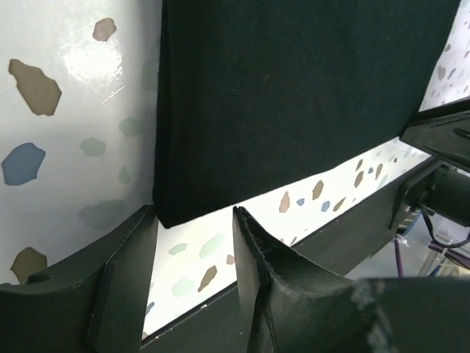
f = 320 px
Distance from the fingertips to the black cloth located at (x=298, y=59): 8.5 centimeters.
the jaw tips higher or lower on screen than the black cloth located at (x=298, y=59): Lower.
